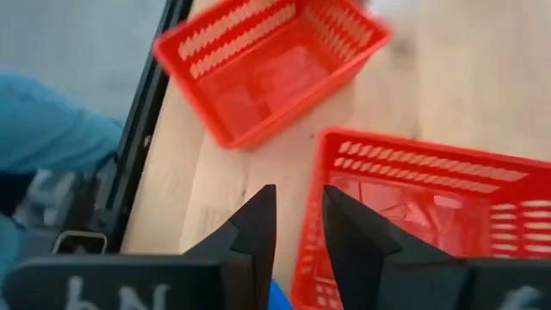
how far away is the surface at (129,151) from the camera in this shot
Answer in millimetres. 248mm from the camera.
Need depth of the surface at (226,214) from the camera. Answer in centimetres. Depth: 23.0cm.
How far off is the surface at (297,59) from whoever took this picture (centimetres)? I'd estimate 27.4cm.
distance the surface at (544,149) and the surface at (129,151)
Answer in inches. Around 14.1in, point to point.
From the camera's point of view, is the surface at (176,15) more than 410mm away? No
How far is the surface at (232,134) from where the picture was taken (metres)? Estimated at 0.249m.
